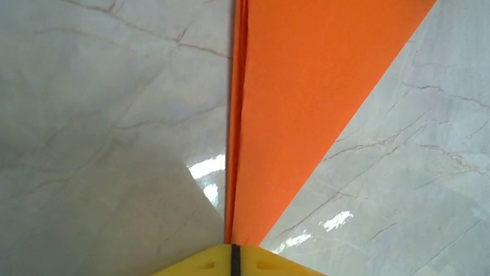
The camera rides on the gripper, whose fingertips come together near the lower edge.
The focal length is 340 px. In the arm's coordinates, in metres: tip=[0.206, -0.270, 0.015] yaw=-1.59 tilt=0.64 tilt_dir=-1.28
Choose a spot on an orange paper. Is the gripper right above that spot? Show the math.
Orange paper: pixel (327, 15)
Where the gripper would land: (230, 260)
Error right in the picture ≈ 0.031 m
Error up in the picture ≈ 0.066 m
Picture right, in the arm's axes = (cos(yaw), sin(yaw)) = (cos(-1.59), sin(-1.59)) = (-0.019, -1.000)
Picture up, in the arm's axes = (-sin(yaw), cos(yaw)) = (1.000, -0.019)
Move = error right × picture right + error up × picture up = 0.031 × (-0.019, -1.000) + 0.066 × (1.000, -0.019) = (0.065, -0.032) m
Goal = tip + move = (0.206, -0.270) + (0.065, -0.032) = (0.271, -0.302) m
Length of the move = √(0.065² + (-0.032)²) = 0.072 m
Lined up (within 0.02 m)? 0.072 ≥ 0.02, so no
